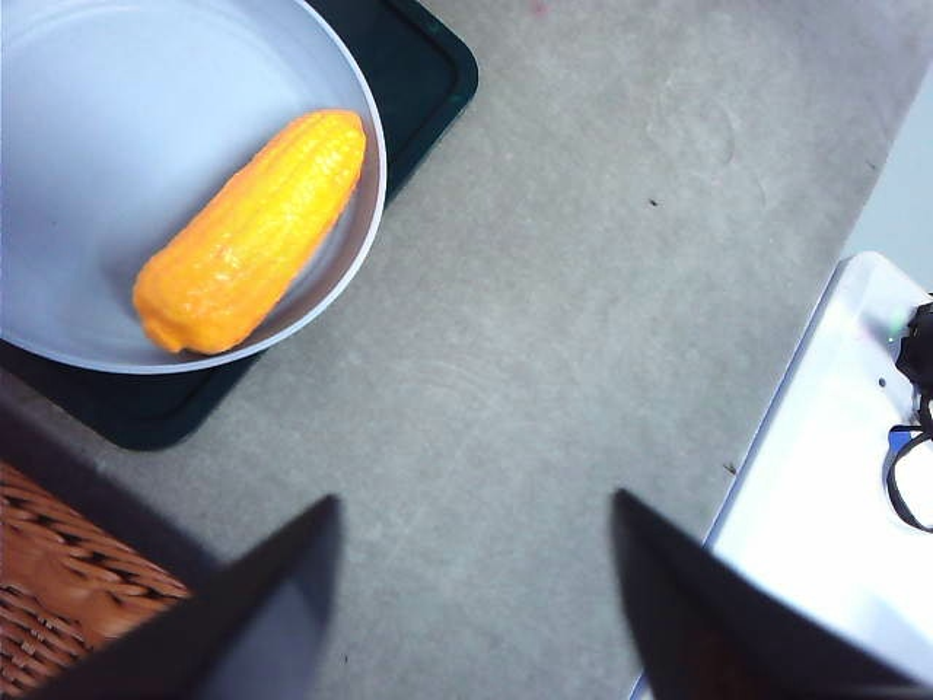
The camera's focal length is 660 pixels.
Getting the TCP in line with the light-blue plate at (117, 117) takes 7 inches to the left and 3 inches up.
The hand-frame displacement from the fingertips to the flat black tray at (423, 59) is 1 inch to the left, 4 inches up and 12 inches forward.
The orange-yellow corn appears at a camera distance of 11 inches.
Only counting the approach direction, the brown wicker basket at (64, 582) is forward of the fingertip plane by 3 inches.
The TCP, moving up or down in the tool frame to center on the brown wicker basket, needs to go 3 inches down.
In the pointing direction, the distance still to close between the jaws and the light-blue plate is 9 inches.
